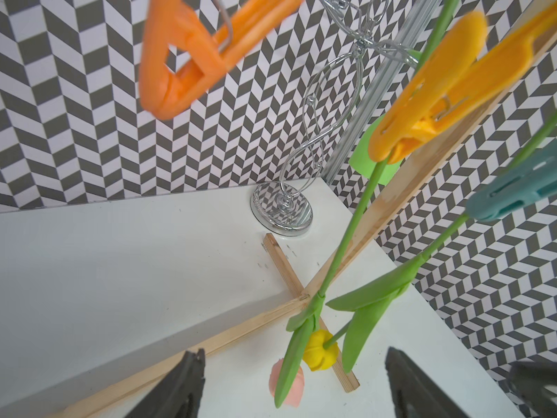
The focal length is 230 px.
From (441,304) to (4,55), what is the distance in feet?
2.681

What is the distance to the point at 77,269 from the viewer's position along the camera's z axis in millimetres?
308

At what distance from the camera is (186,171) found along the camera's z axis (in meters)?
0.456

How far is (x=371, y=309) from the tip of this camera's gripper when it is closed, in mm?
117

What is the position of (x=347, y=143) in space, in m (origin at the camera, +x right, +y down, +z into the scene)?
(0.196, -0.169, 0.661)

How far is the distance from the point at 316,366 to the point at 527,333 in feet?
1.683

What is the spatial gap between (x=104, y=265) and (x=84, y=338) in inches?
3.57

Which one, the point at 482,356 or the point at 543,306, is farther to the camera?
the point at 482,356

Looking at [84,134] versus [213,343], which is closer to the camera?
[213,343]

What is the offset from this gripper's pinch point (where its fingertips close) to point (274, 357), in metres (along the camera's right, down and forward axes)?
(-0.008, 0.142, 0.229)

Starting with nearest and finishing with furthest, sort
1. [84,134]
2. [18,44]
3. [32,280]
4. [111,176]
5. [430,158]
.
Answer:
[430,158] → [18,44] → [32,280] → [84,134] → [111,176]

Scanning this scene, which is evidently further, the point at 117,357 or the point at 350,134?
the point at 350,134

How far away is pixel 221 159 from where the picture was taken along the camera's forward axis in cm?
48.5

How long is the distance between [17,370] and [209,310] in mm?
191

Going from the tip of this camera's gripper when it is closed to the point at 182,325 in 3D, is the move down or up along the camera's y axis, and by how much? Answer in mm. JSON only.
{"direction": "down", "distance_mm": 91}

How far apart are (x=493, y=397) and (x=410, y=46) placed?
2.200 ft

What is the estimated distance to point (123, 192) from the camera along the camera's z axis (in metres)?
0.409

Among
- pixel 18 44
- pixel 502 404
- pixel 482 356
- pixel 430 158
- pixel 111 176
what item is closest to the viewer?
pixel 430 158

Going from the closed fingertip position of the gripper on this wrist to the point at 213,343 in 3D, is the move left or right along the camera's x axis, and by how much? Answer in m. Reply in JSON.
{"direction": "left", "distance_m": 0.079}

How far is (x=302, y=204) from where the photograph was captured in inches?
21.17

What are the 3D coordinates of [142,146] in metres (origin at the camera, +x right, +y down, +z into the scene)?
(-0.215, -0.091, 0.379)

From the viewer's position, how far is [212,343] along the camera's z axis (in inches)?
10.61

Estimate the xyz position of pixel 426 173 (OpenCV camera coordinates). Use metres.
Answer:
(0.133, -0.030, 0.209)

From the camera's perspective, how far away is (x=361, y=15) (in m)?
0.414

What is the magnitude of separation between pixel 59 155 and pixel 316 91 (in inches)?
17.39

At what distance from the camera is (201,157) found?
1.491 ft

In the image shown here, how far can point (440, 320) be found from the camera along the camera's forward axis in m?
0.491
